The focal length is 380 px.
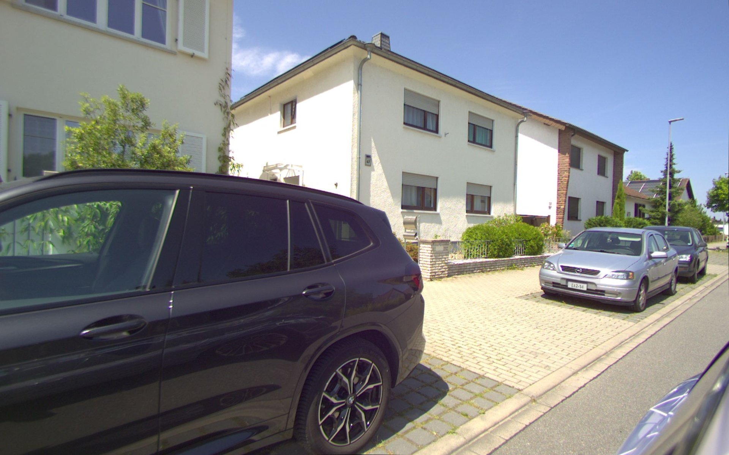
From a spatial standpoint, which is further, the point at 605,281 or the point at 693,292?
the point at 693,292

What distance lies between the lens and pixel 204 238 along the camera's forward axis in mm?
1934

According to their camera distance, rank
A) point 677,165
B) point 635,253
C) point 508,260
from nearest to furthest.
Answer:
1. point 635,253
2. point 508,260
3. point 677,165

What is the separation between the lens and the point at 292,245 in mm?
2283

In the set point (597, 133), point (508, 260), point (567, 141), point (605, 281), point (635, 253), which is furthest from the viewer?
point (597, 133)

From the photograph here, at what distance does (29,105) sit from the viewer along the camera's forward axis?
21.1ft

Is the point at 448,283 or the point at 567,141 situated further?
the point at 567,141

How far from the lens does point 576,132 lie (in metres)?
20.0

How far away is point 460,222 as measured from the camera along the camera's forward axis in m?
15.0

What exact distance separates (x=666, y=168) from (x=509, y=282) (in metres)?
23.4

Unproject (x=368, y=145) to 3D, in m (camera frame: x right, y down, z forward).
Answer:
(0.26, -2.35, 11.79)

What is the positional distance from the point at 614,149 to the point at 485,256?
21225 mm

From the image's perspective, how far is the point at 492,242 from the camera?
1102 cm

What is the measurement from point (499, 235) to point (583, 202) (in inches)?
592

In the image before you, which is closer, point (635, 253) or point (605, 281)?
point (605, 281)

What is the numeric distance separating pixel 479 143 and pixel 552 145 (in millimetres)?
7716

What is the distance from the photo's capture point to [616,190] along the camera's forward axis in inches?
1037

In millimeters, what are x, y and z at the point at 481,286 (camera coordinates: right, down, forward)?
(2680, 1352, 8286)

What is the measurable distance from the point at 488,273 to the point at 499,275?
335mm

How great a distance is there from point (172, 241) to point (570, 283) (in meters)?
7.61

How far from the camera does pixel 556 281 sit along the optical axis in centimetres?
712

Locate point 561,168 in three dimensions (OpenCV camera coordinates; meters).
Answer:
(10.97, -2.86, 20.51)

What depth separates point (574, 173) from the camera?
853 inches
